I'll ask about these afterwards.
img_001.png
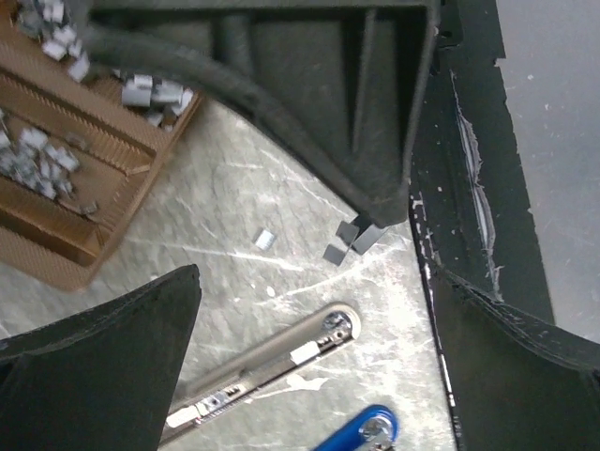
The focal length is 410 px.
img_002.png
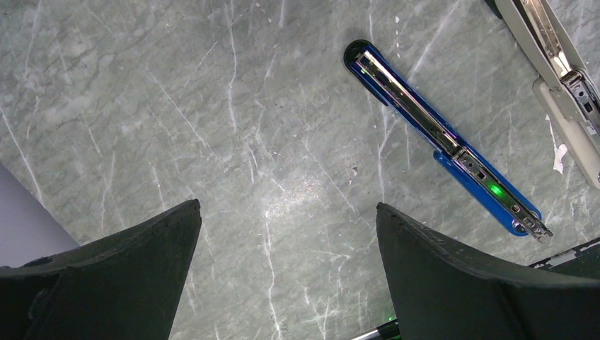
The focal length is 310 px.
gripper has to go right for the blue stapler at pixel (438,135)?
Yes
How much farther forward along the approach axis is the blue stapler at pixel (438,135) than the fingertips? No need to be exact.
12 centimeters
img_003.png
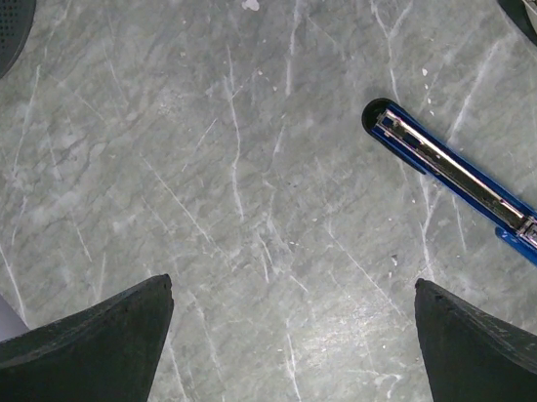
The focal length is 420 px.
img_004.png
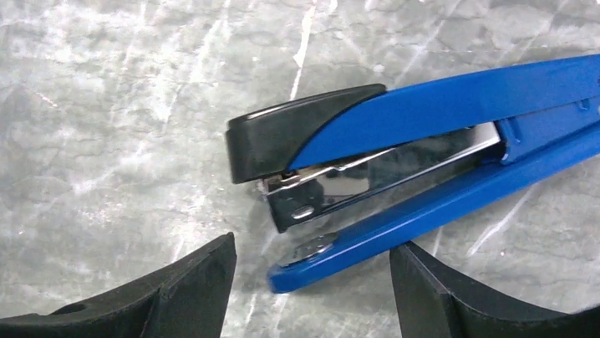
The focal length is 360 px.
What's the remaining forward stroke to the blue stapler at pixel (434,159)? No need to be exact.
2 centimeters
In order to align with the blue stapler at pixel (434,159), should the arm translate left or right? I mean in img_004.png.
Right
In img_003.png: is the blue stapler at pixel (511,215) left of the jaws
No
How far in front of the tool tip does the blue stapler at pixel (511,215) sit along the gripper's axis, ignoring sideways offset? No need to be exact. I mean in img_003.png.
12 centimeters
